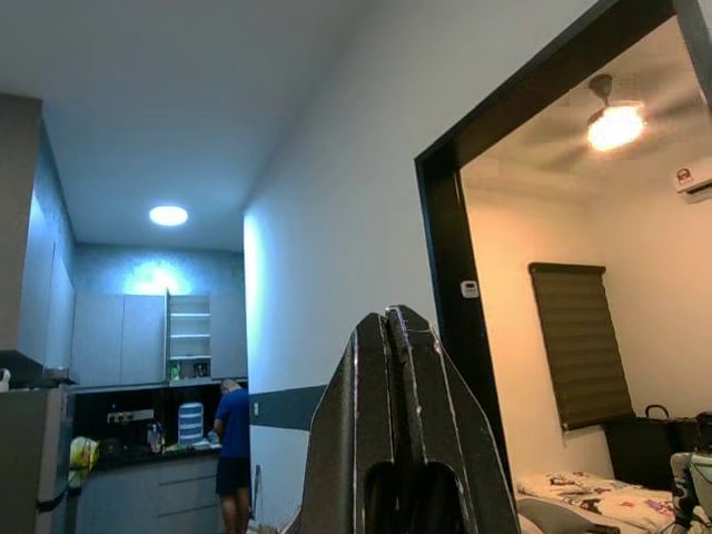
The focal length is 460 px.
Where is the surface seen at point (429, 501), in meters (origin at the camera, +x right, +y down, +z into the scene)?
(0.010, 0.035, 0.066)

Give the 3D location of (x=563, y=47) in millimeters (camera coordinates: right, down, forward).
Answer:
(461, -492, 1015)

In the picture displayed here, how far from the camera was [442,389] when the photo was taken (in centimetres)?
7.6

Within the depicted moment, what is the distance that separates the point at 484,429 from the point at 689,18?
1.108 metres

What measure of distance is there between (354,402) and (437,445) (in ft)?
0.049

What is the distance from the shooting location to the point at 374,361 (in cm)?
8.1

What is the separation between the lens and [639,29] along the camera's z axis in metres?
0.972

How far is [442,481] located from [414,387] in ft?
0.050

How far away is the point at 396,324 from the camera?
0.094 metres

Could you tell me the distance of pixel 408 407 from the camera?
0.074 metres

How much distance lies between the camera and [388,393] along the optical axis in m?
0.077

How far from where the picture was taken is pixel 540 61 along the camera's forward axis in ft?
3.490

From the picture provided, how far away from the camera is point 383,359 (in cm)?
8.2

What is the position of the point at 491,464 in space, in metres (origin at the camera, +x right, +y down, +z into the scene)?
(0.020, 0.030, 0.068)

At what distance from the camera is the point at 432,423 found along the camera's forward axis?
70 millimetres
